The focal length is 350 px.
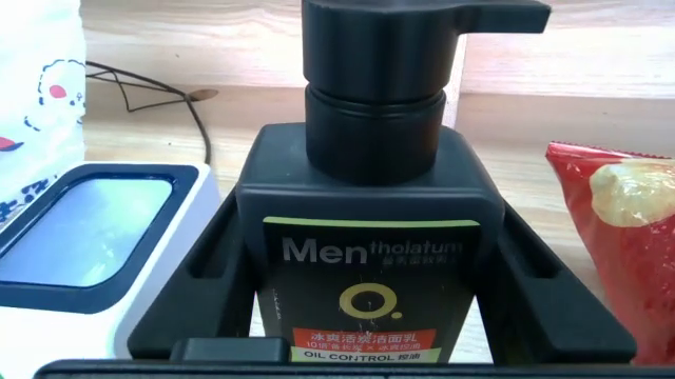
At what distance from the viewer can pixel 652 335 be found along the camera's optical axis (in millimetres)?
131

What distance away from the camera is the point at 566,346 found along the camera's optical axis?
0.062m

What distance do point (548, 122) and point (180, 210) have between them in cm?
33.8

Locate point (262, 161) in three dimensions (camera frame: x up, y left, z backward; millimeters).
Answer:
(7, 19, -88)

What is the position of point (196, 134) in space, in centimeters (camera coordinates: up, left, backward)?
(6.2, 16.1, -39.3)

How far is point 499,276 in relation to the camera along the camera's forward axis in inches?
3.34

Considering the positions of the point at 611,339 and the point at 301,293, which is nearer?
the point at 611,339

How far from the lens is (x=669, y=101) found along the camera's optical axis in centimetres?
33.2

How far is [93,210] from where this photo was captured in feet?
0.568

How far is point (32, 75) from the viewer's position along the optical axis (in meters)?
0.260

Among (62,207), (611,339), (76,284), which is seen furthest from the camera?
(62,207)

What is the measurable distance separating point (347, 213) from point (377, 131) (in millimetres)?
20

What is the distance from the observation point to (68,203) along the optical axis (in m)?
0.179

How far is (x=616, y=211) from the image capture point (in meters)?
0.153

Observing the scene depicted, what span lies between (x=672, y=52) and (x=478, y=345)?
341 millimetres

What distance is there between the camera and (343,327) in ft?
0.316

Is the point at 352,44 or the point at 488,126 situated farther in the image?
the point at 488,126

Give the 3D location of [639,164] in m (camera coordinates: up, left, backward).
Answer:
(0.011, -0.144, -0.162)

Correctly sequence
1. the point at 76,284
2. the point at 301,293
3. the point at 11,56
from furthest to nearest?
the point at 11,56
the point at 76,284
the point at 301,293

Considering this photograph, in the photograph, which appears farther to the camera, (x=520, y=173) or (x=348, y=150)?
(x=520, y=173)

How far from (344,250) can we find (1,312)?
0.147 m

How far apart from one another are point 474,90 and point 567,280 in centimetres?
36.2
